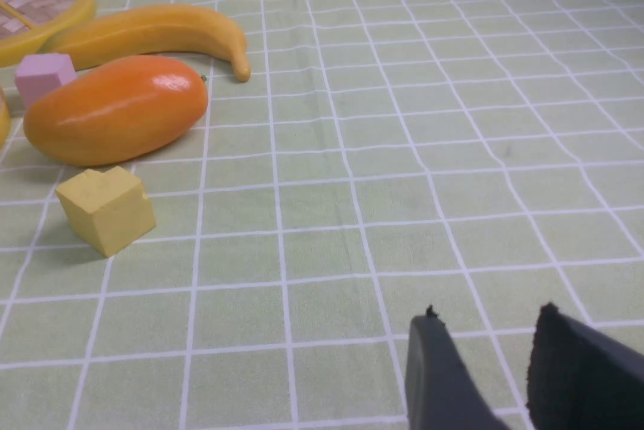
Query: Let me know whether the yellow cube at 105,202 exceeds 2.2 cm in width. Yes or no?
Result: yes
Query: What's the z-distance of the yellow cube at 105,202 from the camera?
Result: 29.2 cm
